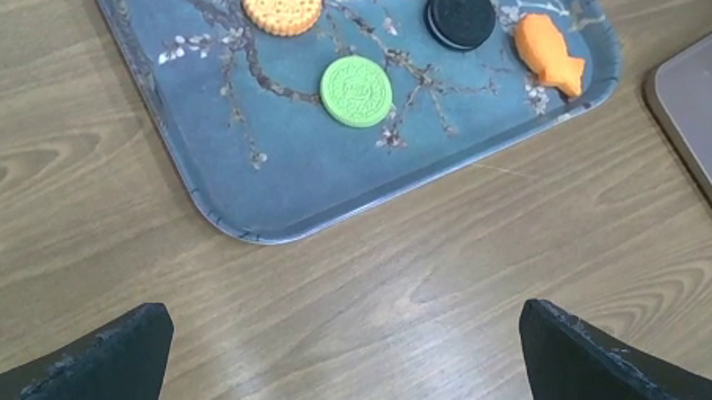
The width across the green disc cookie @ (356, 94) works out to 4.4 centimeters.
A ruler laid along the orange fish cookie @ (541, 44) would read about 6.4 centimeters.
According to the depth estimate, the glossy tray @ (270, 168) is 36.0 centimeters from the camera.
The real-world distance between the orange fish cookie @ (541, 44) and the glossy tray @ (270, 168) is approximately 19.9 centimeters.
